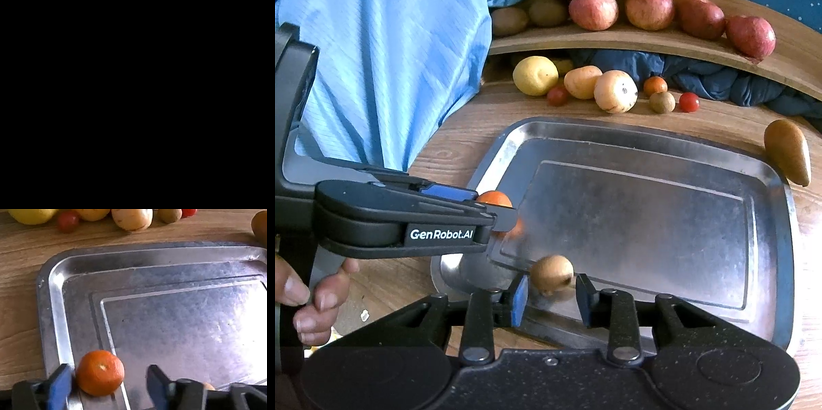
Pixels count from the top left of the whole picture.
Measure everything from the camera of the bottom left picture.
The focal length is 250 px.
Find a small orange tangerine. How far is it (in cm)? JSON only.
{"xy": [100, 373], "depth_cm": 15.6}
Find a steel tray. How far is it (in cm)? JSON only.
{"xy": [52, 285], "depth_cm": 20.5}
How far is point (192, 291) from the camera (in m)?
0.233
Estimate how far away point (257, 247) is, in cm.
26.8
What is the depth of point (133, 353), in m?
0.193
